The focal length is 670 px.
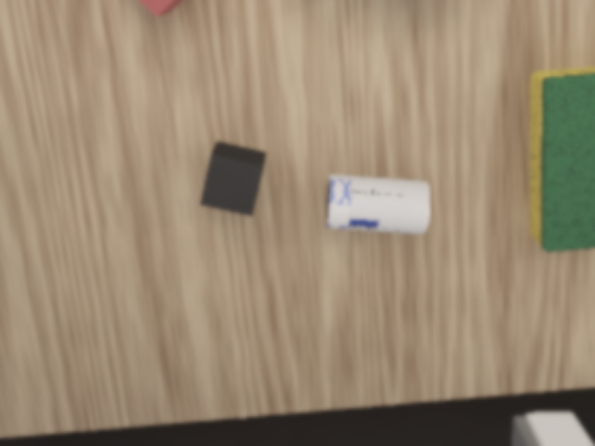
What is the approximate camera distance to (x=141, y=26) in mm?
395

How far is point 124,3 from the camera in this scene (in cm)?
39.0

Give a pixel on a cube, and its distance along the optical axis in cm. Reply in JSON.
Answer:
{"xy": [232, 179], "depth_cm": 39.7}

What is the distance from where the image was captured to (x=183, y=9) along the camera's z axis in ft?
1.28

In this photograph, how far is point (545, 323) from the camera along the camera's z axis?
47.0cm

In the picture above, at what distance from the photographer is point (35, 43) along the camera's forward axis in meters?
0.40

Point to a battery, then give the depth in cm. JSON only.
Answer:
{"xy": [377, 204], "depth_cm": 40.3}
